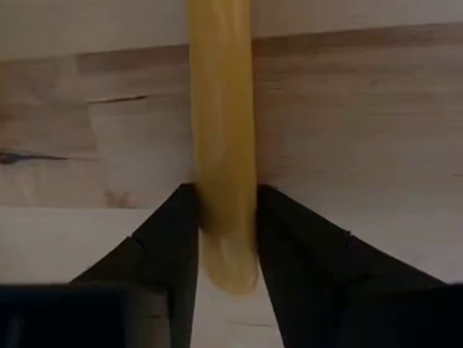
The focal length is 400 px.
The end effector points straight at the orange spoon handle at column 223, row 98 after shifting 0.003 metres to the left and 0.034 metres up.
